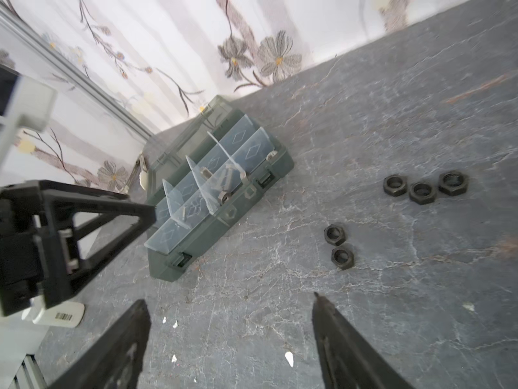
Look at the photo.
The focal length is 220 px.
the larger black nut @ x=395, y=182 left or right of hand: right
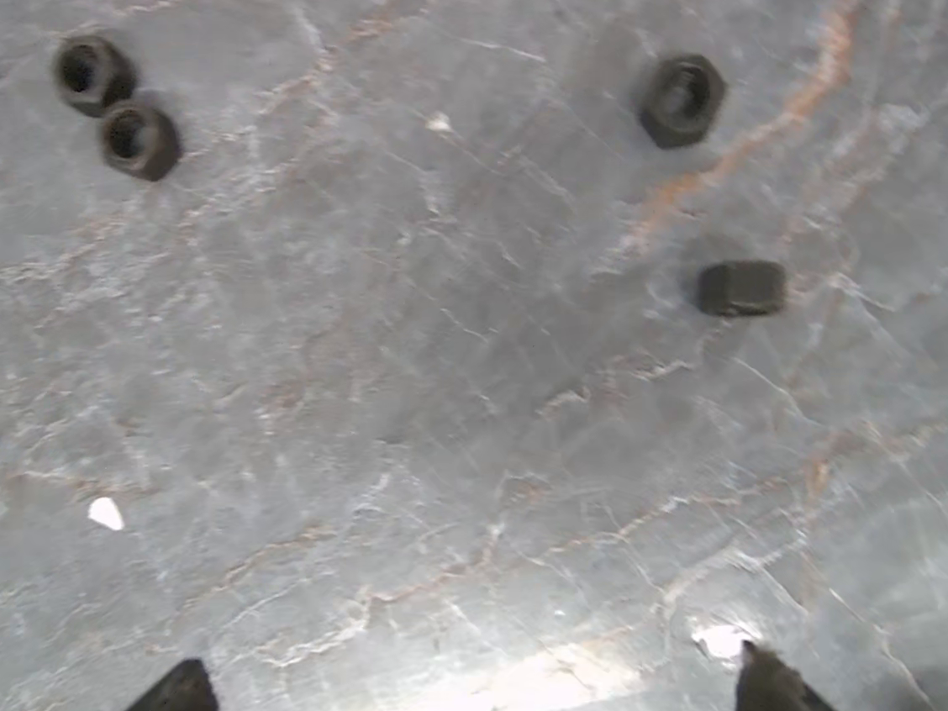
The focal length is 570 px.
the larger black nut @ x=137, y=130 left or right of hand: left
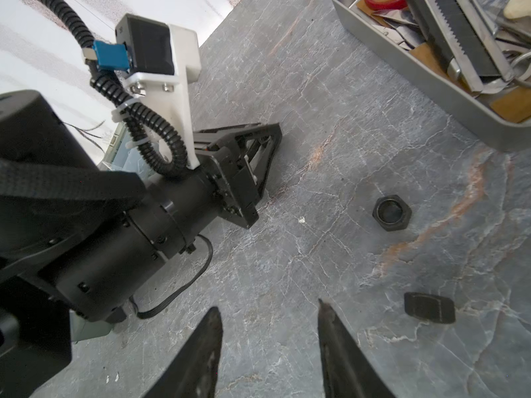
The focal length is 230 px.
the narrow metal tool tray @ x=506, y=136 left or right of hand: right
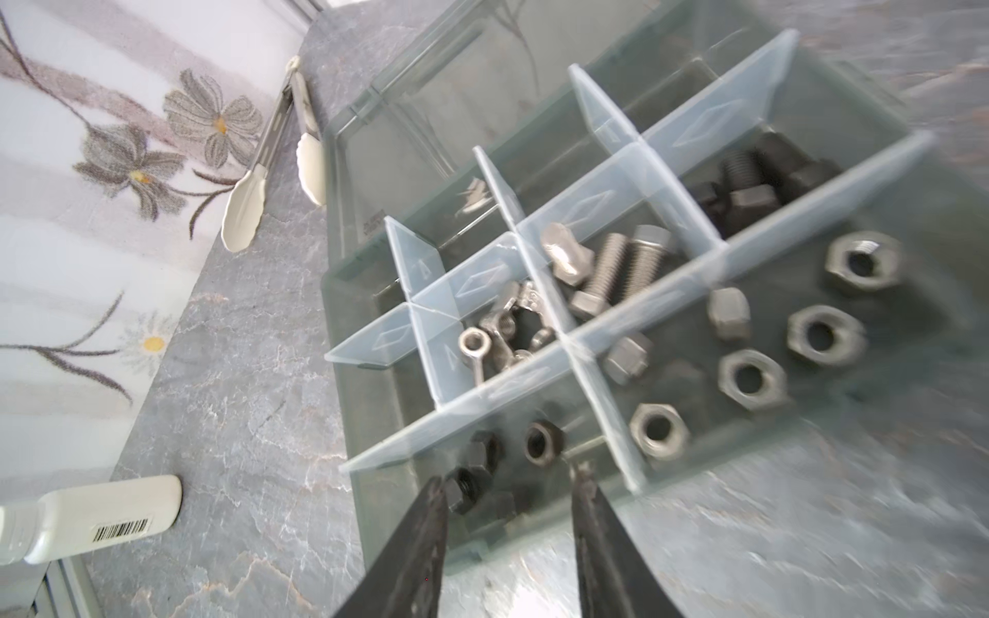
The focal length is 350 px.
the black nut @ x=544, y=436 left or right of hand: right
